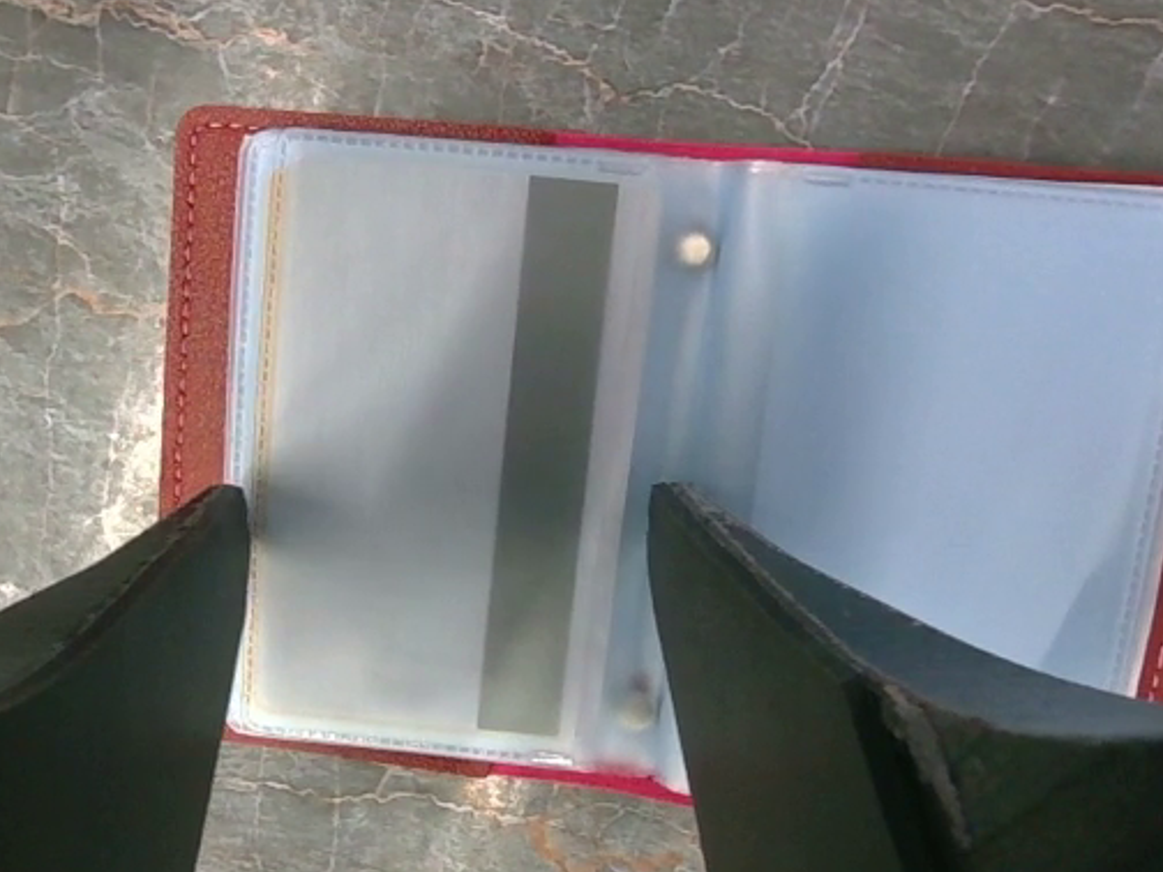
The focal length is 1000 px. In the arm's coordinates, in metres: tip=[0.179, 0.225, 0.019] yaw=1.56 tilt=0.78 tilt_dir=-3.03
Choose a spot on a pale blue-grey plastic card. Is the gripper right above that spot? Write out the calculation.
Pale blue-grey plastic card: at (407, 434)
Where the gripper would land: (452, 499)
Offset right in the image ≈ -0.007 m
Offset up in the image ≈ 0.011 m
Image right, in the arm's axes = (cos(yaw), sin(yaw)) = (cos(1.56), sin(1.56)) = (0.011, 1.000)
Image up, in the arm's axes = (-sin(yaw), cos(yaw)) = (-1.000, 0.011)
Move = offset right × image right + offset up × image up = -0.007 × (0.011, 1.000) + 0.011 × (-1.000, 0.011) = (-0.011, -0.007) m
New position = tip + move = (0.179, 0.225) + (-0.011, -0.007) = (0.168, 0.218) m
Distance to move = √((-0.011)² + (-0.007)²) = 0.013 m
Lined up (within 0.02 m)? 0.013 < 0.02, so yes
